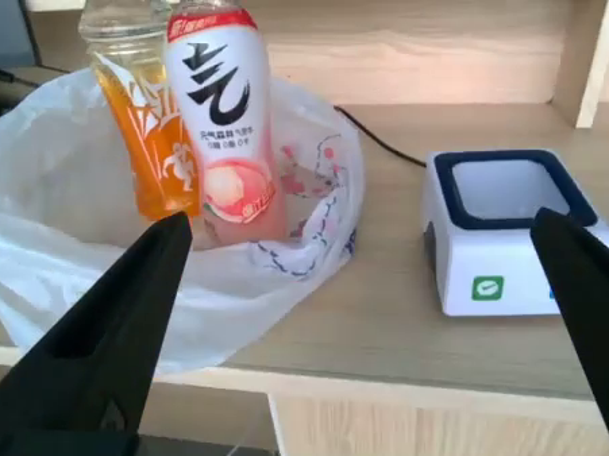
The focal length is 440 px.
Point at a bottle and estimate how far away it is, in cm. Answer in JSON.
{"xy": [215, 58], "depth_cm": 25.8}
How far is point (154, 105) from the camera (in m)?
0.323
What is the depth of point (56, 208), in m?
0.332
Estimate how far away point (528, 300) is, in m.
0.272
